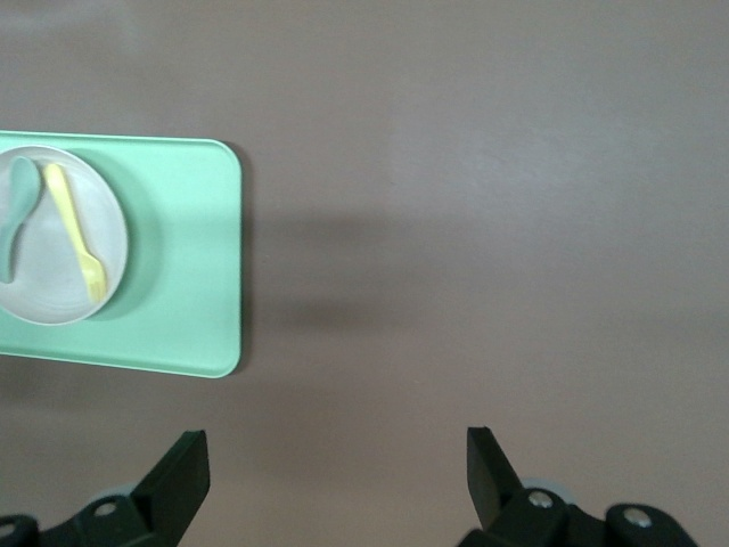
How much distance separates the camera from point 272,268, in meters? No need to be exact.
0.49

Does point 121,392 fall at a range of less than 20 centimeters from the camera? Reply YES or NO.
NO.

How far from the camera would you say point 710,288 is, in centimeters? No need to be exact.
43

